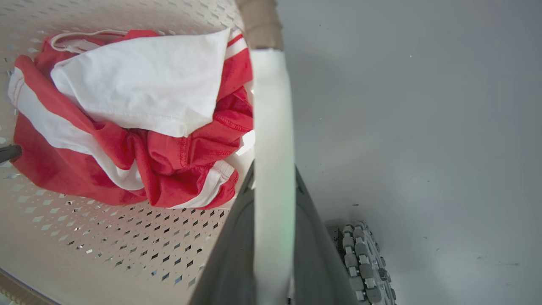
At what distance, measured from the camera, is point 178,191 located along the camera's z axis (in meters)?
0.188
